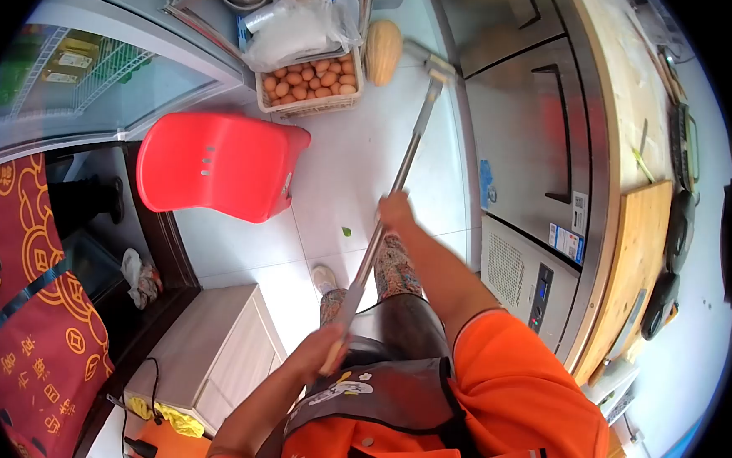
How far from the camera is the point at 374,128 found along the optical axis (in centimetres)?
100.8

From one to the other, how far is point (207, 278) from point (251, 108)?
90.4 cm

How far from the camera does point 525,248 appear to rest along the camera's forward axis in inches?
28.42

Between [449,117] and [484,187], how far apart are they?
0.355m

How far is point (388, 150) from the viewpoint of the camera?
3.426 feet

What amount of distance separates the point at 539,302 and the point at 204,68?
115.6 centimetres

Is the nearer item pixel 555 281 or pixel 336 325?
pixel 336 325

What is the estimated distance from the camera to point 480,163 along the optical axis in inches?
36.78

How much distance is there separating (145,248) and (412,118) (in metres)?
1.407

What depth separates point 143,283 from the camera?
2.900ft

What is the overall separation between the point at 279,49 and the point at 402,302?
0.767 m

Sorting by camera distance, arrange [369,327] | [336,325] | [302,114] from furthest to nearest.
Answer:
[302,114], [369,327], [336,325]

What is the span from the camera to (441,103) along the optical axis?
3.323 feet

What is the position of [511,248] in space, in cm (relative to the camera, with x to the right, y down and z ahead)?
(52.5, 6.3, 81.5)

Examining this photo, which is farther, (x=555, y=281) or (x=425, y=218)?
(x=425, y=218)

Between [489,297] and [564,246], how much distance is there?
0.418m

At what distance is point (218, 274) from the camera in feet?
3.841

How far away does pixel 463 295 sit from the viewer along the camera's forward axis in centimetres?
32.2

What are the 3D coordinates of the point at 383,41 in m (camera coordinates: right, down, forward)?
(0.077, -0.716, 0.779)

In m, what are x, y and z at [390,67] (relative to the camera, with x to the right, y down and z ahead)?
(0.106, -0.642, 0.866)

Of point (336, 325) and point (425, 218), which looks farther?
point (425, 218)

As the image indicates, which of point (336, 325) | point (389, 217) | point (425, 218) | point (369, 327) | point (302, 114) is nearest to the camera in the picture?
point (336, 325)

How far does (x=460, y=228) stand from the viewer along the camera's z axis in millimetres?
1182
